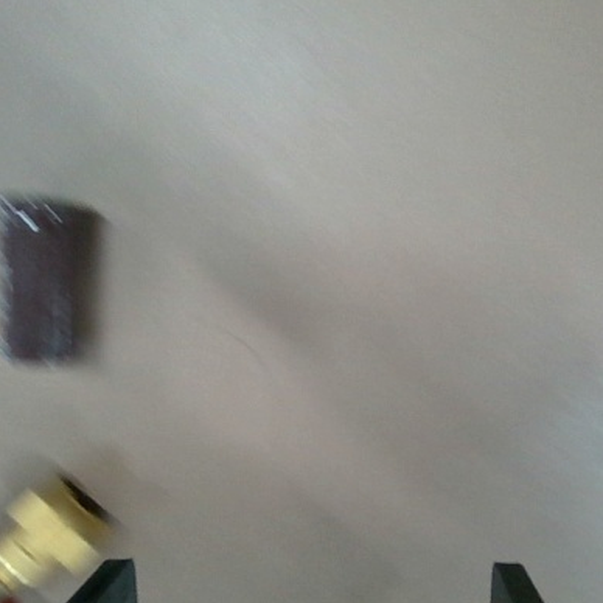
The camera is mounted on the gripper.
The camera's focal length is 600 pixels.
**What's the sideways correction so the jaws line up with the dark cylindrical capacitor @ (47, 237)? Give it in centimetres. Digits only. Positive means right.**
-10

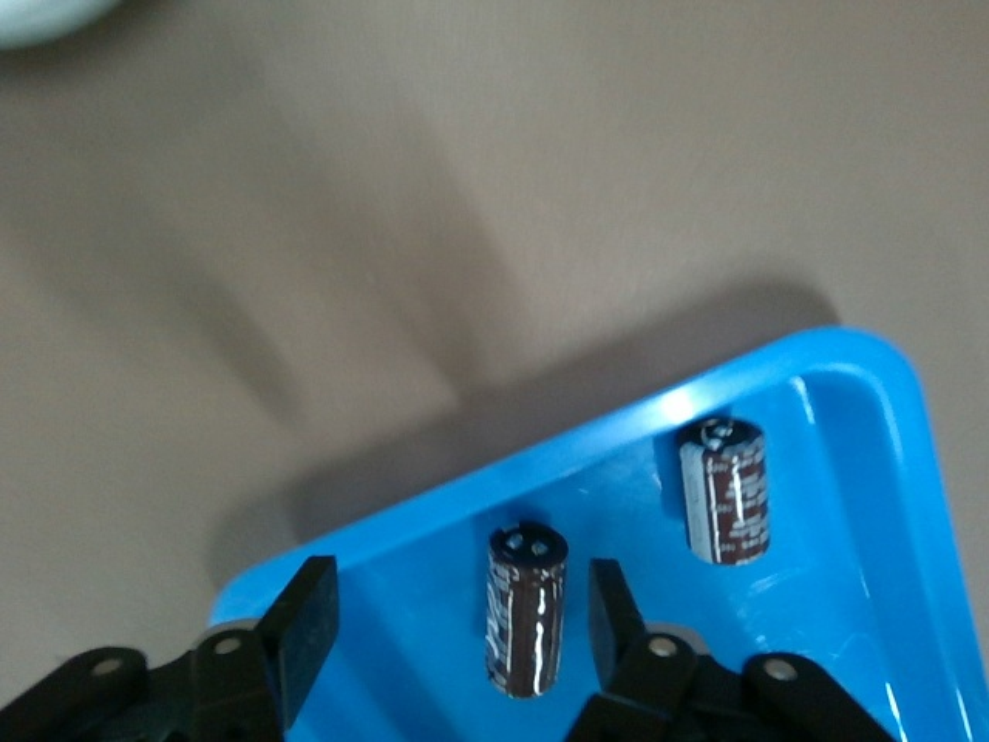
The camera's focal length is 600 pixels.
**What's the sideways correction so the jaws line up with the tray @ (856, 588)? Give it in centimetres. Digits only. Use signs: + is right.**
16

